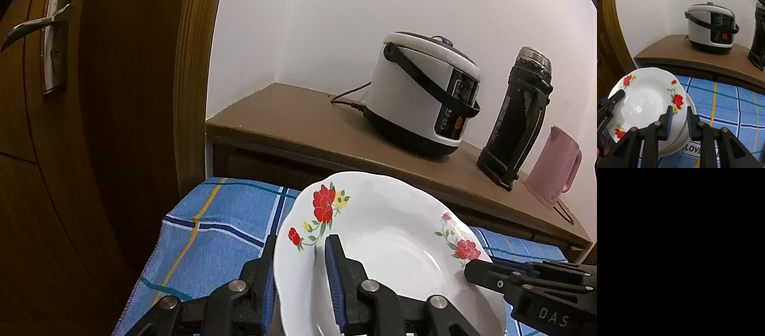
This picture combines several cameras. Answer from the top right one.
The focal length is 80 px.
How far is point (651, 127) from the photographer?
0.067 m

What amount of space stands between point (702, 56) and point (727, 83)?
0.449 ft

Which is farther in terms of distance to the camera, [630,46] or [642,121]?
[630,46]

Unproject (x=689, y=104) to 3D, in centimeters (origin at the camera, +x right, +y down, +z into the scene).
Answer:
(2.2, 5.2, 19.0)

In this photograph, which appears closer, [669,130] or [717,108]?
[669,130]

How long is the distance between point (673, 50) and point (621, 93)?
263mm

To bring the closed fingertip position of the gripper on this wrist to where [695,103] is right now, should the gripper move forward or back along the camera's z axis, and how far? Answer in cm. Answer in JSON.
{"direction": "forward", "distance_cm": 6.9}

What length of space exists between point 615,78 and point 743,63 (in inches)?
28.26

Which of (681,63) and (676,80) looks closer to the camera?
(676,80)

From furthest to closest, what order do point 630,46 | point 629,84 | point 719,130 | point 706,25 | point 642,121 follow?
point 630,46
point 706,25
point 629,84
point 642,121
point 719,130

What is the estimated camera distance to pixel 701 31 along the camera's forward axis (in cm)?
22.7

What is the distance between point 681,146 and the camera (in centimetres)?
12.1

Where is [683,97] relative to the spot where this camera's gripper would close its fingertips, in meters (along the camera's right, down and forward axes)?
(0.007, -0.021, 0.001)

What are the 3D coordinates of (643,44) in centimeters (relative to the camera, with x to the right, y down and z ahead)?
(-20.5, -22.1, 36.1)

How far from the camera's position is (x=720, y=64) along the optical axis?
9.15 inches

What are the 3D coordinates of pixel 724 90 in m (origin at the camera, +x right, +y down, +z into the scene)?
(0.133, 0.019, 0.213)

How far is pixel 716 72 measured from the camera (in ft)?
0.830

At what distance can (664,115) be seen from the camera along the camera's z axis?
0.094 metres

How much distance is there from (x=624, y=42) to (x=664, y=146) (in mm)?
383

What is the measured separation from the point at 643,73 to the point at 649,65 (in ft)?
0.618

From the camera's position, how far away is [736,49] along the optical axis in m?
0.343

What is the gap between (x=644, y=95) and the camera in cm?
15.9

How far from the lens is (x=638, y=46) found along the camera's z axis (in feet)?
1.096

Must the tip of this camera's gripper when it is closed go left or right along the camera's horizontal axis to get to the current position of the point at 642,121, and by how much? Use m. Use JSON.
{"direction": "left", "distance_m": 0.072}

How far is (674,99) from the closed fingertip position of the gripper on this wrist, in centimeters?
1.9

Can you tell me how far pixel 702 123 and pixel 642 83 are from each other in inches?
6.02

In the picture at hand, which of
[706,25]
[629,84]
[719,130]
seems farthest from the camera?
[706,25]
